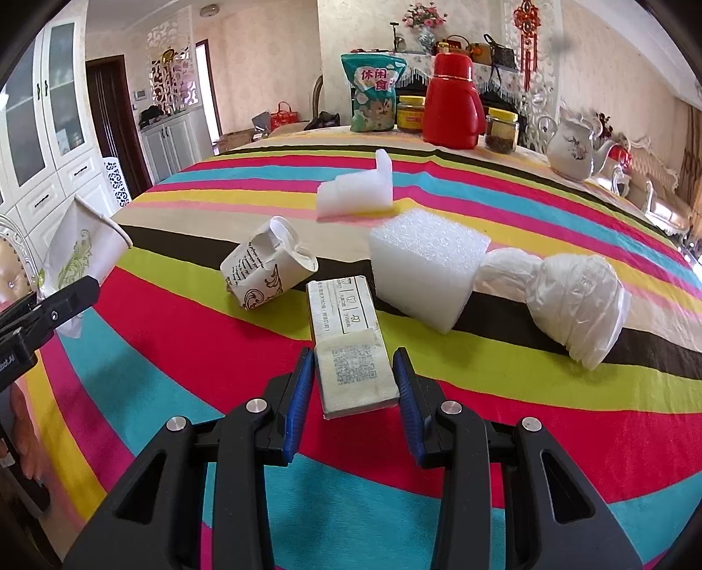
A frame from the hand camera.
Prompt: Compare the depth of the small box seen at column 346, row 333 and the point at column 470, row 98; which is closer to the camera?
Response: the small box seen at column 346, row 333

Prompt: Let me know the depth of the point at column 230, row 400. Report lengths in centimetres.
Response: approx. 14.4 centimetres

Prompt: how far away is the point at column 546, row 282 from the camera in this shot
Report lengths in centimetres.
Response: approx. 14.9 centimetres

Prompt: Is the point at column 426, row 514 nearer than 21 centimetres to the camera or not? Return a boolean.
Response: true

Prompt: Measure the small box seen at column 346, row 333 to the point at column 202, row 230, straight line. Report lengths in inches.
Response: approx. 10.8 inches

